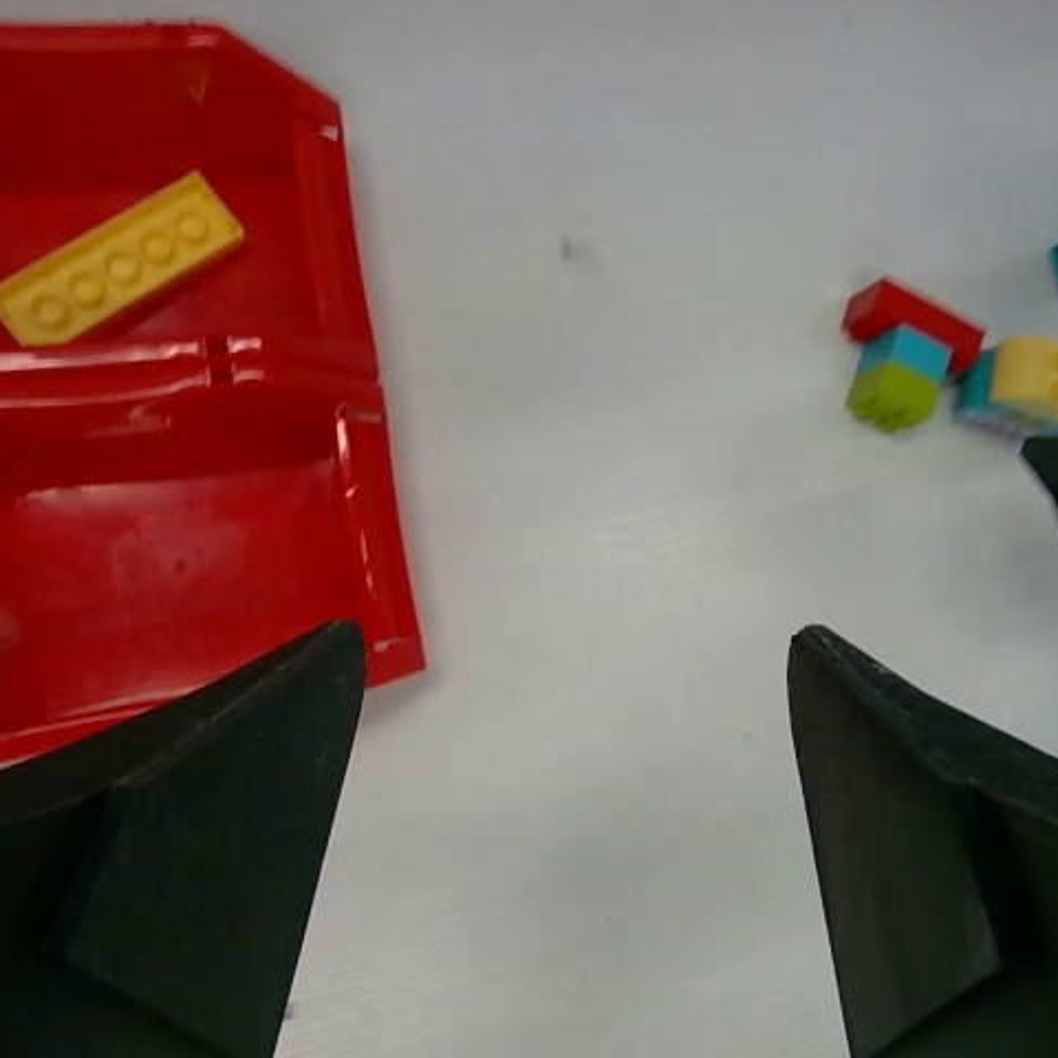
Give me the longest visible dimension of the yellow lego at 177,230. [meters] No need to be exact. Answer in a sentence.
Along its longest axis, the yellow lego at 177,230 measures 0.10 m.
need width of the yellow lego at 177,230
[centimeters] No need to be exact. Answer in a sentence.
To fit around the yellow lego at 177,230, the fingers should spread 3 cm.
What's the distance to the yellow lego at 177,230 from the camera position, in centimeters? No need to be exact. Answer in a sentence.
The distance between the lens and the yellow lego at 177,230 is 35 cm.
